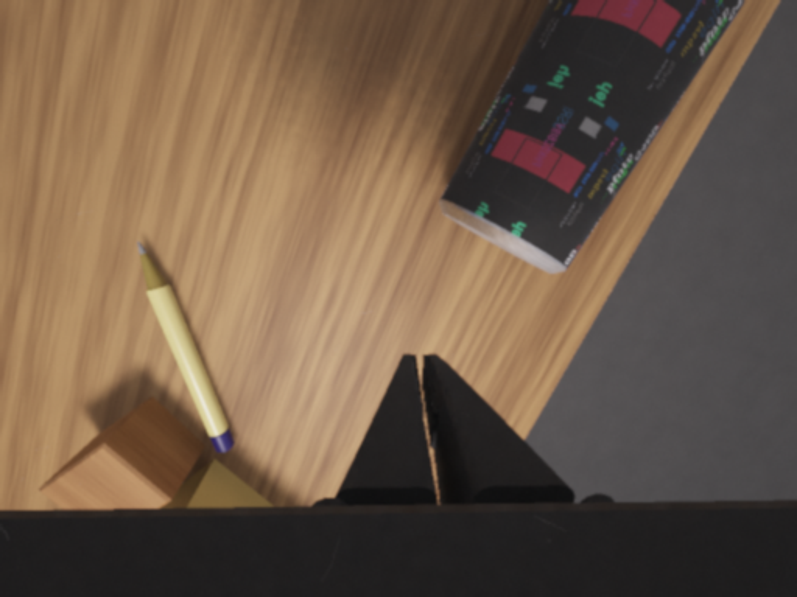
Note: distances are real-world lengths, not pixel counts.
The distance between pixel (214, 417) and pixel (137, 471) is 4.2 cm.
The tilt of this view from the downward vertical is 18°.
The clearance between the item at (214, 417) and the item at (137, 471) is 0.8 cm.
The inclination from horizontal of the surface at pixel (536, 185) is 17°.
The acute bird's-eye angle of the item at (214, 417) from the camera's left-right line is 78°.
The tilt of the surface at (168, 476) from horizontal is 90°.
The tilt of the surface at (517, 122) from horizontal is 51°.
